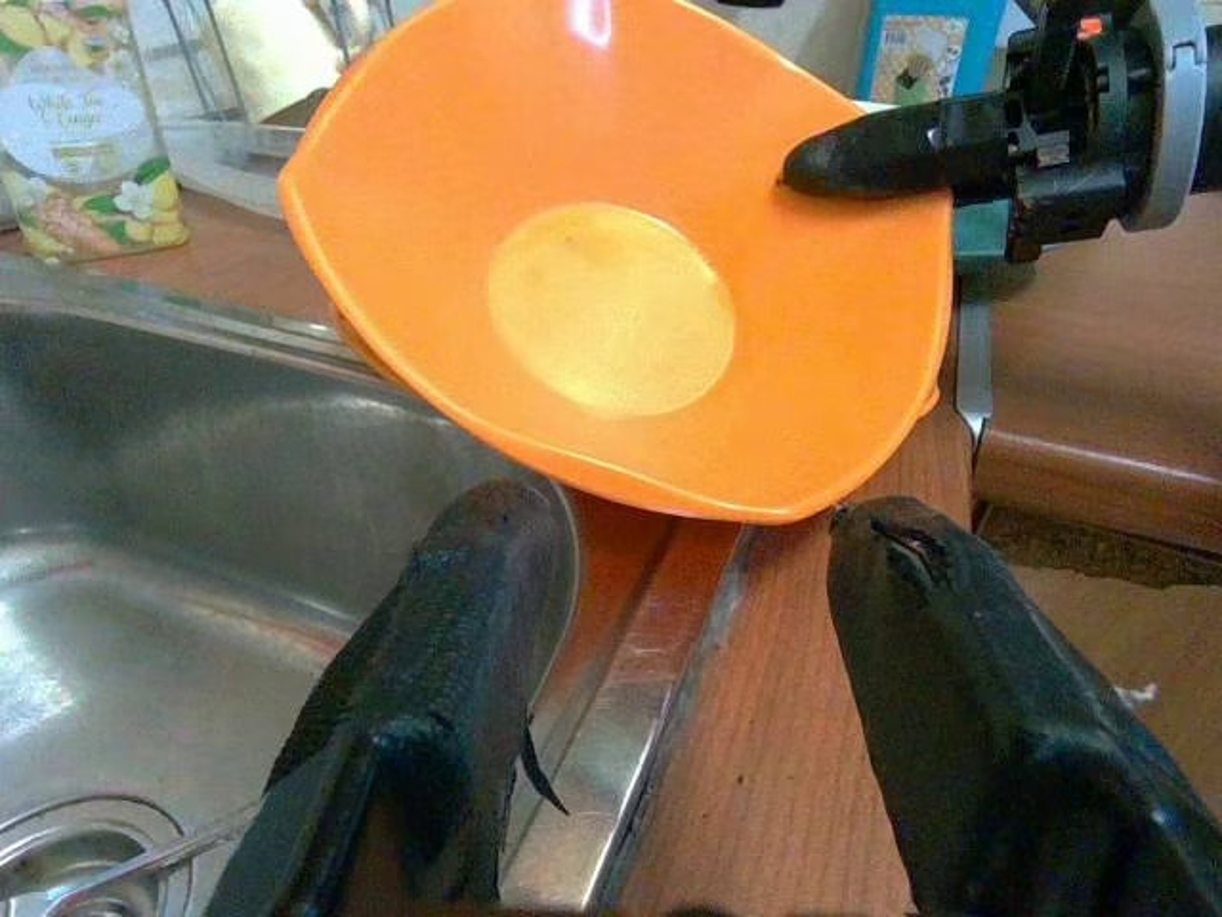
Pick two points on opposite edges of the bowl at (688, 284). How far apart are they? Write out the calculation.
Actual size ≈ 18.2 cm
Edge pixels: (353, 67), (909, 428)
Size in pixels = sqrt((909 - 353)^2 + (428 - 67)^2) = 663 px
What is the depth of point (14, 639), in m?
0.37
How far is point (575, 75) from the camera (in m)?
0.27
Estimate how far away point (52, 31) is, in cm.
34.1
